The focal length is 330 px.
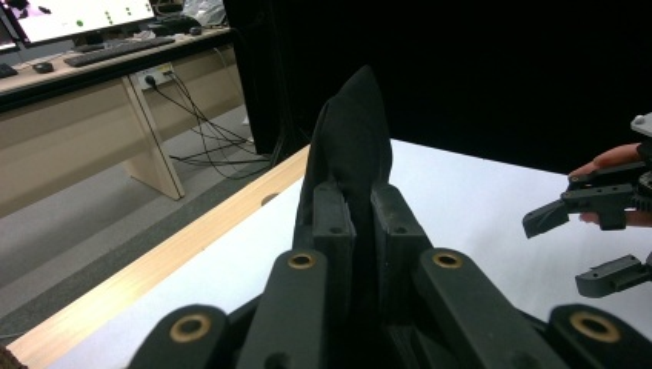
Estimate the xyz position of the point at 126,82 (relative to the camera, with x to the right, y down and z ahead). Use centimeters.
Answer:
(-84.3, -43.6, 140.7)

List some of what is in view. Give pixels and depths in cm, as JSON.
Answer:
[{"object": "fabric", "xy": [349, 139], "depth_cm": 12.6}]

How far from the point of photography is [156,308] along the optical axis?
1.277 ft

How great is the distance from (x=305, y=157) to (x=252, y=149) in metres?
1.50

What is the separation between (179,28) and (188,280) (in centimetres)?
162.8

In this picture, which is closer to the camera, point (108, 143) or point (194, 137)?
point (108, 143)

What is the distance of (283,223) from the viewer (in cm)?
49.2

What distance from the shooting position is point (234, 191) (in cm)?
177.5

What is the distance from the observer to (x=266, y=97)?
1481 millimetres

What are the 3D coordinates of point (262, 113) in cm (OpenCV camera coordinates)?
(-28.4, -32.4, 150.4)

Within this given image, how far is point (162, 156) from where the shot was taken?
1.64 meters

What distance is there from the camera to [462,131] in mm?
1139

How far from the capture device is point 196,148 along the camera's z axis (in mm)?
2215

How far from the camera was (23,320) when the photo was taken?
4.011ft

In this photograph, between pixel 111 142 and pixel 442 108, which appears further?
pixel 111 142

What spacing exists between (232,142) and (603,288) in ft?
7.20

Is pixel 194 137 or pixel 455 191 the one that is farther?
pixel 194 137

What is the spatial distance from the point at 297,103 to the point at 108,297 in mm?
1212
